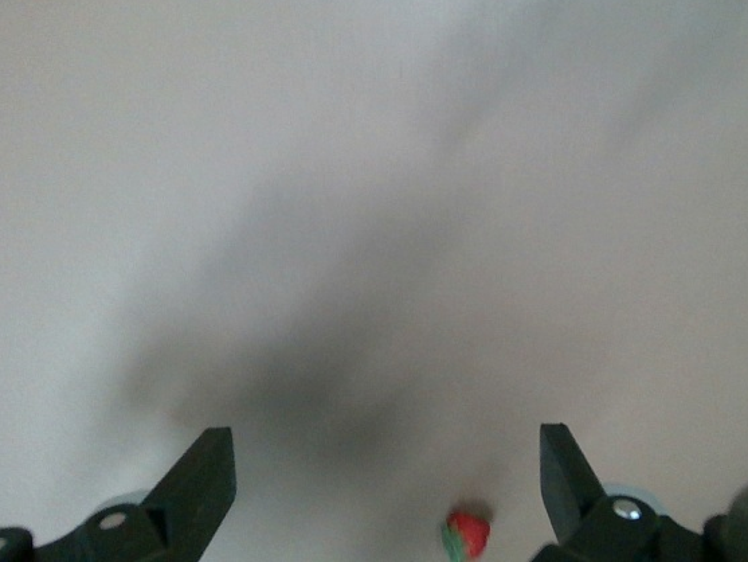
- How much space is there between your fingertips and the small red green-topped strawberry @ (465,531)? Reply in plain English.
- The distance from the fingertips to the small red green-topped strawberry @ (465,531) is 252 mm.
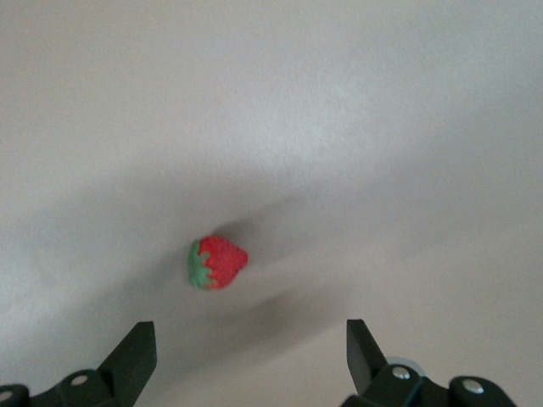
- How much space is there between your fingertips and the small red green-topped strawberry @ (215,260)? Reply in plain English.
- The distance from the fingertips to the small red green-topped strawberry @ (215,260) is 44 mm.
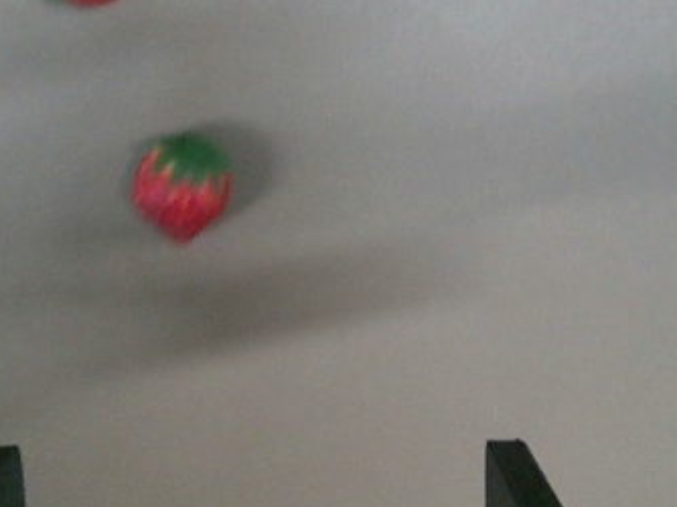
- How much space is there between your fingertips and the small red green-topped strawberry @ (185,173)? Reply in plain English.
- The distance from the fingertips to the small red green-topped strawberry @ (185,173) is 115 mm.
